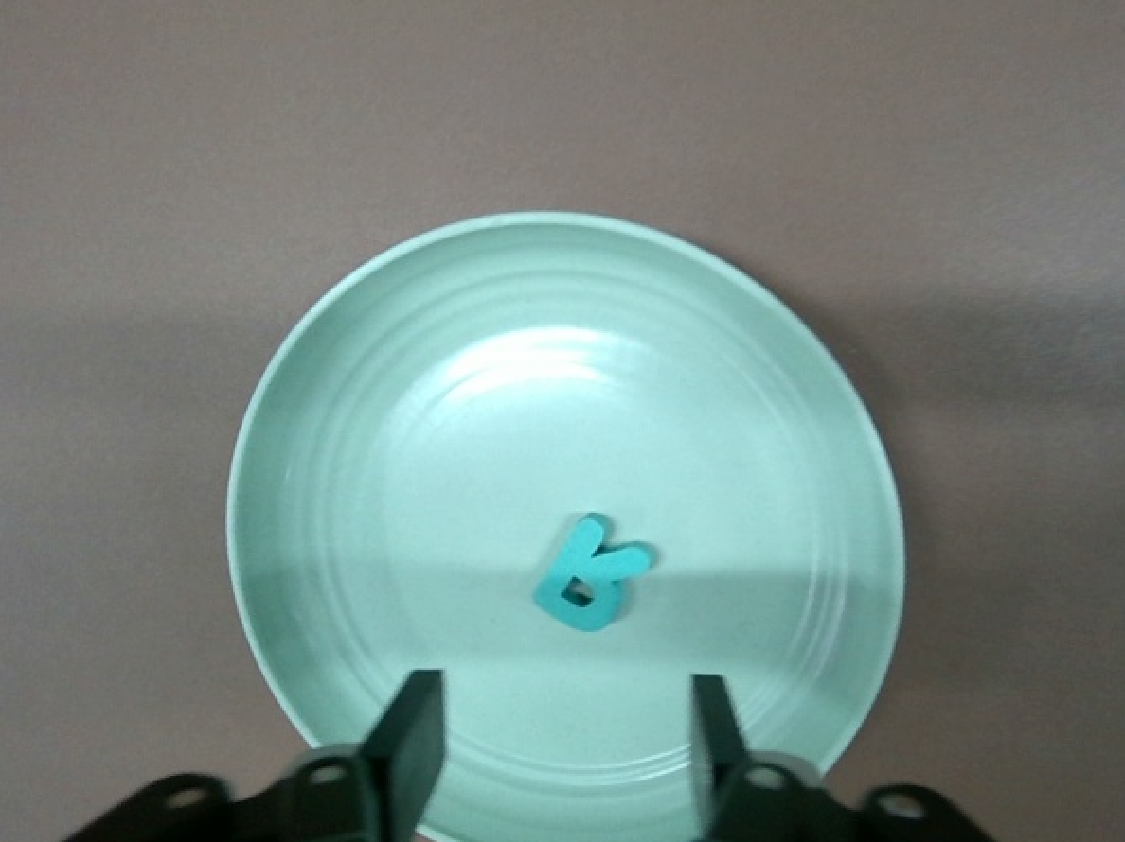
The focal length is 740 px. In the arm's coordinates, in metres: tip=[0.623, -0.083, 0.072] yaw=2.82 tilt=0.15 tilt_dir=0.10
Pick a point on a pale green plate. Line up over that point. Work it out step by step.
Pale green plate: at (516, 375)
Spot straight below the gripper: (606, 627)
Offset right in the picture ≈ -0.027 m
Offset up in the picture ≈ 0.076 m
Picture right, in the arm's axes = (cos(yaw), sin(yaw)) = (cos(2.82), sin(2.82)) = (-0.949, 0.316)
Picture up, in the arm's axes = (-sin(yaw), cos(yaw)) = (-0.316, -0.949)
Move = offset right * picture right + offset up * picture up = -0.027 * (-0.949, 0.316) + 0.076 * (-0.316, -0.949) = (0.002, -0.081) m
Target = tip + move = (0.623, -0.083) + (0.002, -0.081) = (0.625, -0.164) m
Distance to move = sqrt(0.002^2 + (-0.081)^2) = 0.081 m
Lined up before moving (within 0.02 m)? 0.081 >= 0.02, so no
